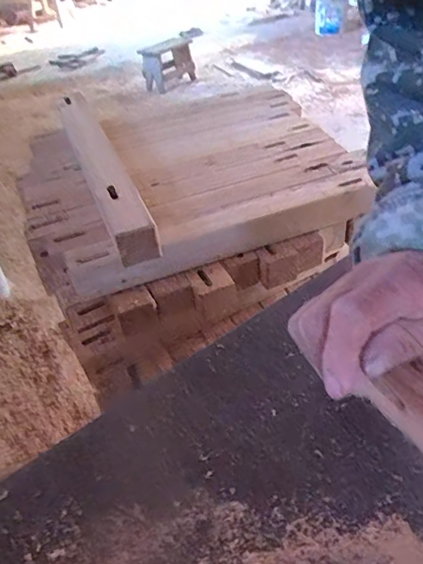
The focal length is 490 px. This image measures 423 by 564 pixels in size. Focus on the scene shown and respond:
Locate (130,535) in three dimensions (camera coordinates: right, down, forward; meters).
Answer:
(-0.046, 0.145, 0.283)

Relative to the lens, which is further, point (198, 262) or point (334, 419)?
point (198, 262)

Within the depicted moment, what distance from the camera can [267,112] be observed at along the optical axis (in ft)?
3.006

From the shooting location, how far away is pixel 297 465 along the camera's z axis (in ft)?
1.008

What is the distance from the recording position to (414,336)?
0.923 feet

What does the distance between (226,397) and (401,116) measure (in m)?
0.231

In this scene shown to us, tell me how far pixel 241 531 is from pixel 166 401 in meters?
0.105

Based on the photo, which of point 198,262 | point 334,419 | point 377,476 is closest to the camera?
point 377,476

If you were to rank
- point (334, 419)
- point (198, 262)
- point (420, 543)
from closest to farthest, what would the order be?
point (420, 543) → point (334, 419) → point (198, 262)

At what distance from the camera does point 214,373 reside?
0.371m

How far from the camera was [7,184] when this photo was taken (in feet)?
7.234

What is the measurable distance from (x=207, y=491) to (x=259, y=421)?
59mm

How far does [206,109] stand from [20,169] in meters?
1.711

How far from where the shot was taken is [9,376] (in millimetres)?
1439

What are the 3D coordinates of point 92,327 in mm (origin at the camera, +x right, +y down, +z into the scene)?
(-160, 61, 665)

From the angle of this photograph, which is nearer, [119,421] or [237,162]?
[119,421]

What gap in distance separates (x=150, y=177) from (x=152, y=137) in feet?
0.423

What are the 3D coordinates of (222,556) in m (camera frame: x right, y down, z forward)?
(0.006, 0.150, 0.270)

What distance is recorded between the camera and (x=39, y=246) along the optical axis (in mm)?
658

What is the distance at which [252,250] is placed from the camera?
67.5 centimetres

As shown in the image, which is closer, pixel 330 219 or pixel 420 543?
pixel 420 543

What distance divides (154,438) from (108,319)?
361 millimetres

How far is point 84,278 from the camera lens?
0.604 m
